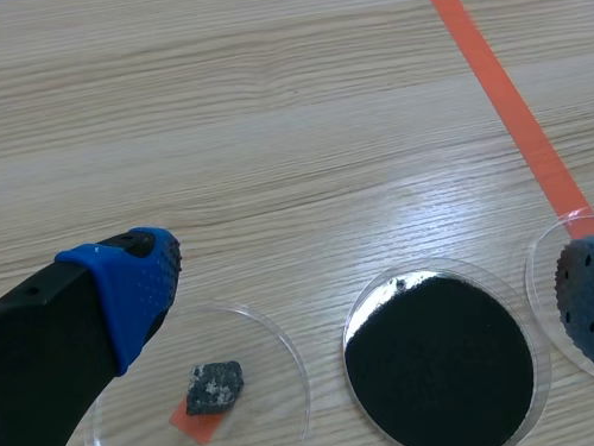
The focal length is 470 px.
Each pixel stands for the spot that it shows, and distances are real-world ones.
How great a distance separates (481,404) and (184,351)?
5.20 inches

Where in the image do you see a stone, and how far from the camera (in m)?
(198, 410), 0.182 m

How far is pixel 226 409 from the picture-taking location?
0.643ft

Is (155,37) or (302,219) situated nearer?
(302,219)

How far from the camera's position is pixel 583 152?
267mm

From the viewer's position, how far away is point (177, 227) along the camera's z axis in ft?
0.81

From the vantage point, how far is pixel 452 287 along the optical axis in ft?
0.73

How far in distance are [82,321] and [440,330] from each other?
16.7 centimetres

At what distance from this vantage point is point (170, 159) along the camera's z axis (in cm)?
26.9

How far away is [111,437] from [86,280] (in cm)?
13.9

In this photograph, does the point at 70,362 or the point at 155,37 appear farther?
the point at 155,37

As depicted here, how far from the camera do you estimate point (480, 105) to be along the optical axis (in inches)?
11.32

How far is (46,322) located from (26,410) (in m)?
0.01

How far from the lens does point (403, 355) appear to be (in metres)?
0.20

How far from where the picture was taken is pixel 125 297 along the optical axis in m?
0.10

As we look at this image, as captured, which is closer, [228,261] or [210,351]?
[210,351]

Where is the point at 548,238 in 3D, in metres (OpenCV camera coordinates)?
(0.131, 0.008, 0.237)

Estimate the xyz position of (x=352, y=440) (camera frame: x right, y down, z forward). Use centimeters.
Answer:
(2.3, 9.1, 18.9)
